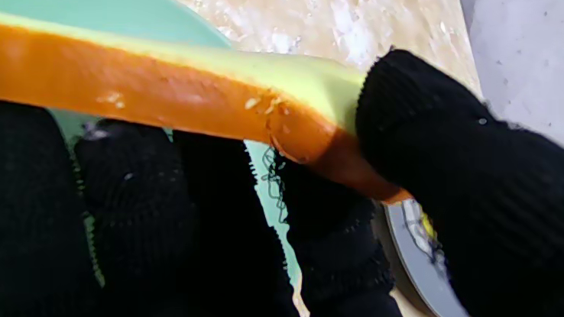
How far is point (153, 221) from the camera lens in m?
0.086

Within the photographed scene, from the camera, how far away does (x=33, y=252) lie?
0.262 feet

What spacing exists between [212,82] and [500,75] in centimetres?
62.1

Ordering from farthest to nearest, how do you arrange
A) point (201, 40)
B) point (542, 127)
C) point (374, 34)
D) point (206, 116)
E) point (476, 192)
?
point (542, 127) → point (374, 34) → point (201, 40) → point (206, 116) → point (476, 192)

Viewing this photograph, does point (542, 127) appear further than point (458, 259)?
Yes

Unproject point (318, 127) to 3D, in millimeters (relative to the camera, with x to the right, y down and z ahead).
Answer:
(8, -7, 87)

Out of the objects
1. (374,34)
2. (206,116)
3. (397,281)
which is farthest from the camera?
(374,34)

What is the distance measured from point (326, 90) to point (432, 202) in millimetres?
38

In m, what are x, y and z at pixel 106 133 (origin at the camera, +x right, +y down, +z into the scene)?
(-0.035, -0.005, 0.085)

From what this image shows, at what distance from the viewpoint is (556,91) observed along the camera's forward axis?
0.535 metres

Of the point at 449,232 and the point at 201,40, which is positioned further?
the point at 201,40

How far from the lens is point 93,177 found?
86 millimetres

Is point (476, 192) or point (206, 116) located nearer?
point (476, 192)

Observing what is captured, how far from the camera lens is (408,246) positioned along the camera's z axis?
29.2 centimetres

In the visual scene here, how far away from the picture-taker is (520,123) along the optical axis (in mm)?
557

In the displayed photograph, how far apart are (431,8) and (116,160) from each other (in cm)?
51.4

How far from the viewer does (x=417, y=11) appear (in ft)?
1.558

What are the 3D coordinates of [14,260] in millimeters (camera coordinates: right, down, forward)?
(-49, 19, 79)

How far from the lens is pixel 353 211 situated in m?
0.109

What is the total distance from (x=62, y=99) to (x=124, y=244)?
0.099 ft

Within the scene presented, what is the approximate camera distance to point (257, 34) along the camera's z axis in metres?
0.272

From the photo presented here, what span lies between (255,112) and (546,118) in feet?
1.898

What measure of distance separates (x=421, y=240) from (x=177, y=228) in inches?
10.41
